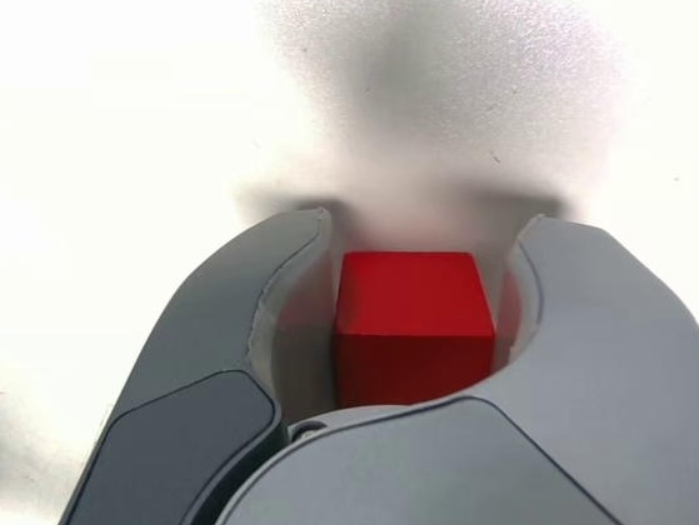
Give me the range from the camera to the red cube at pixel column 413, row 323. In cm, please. approximately 12.1 centimetres
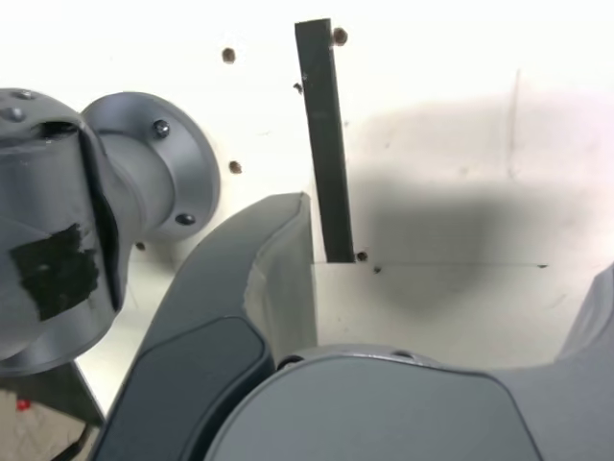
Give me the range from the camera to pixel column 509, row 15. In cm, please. approximately 17.7 centimetres
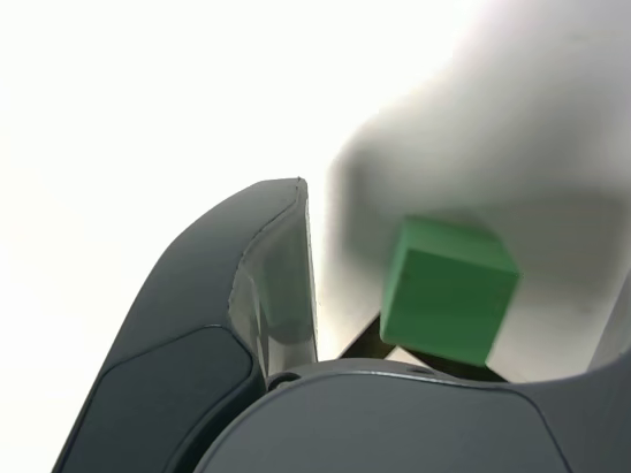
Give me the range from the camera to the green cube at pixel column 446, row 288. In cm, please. approximately 16.0 centimetres
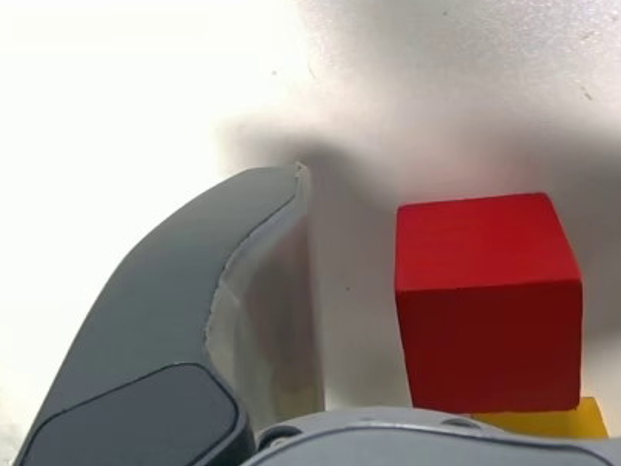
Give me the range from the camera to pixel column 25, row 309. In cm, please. approximately 21.0 centimetres
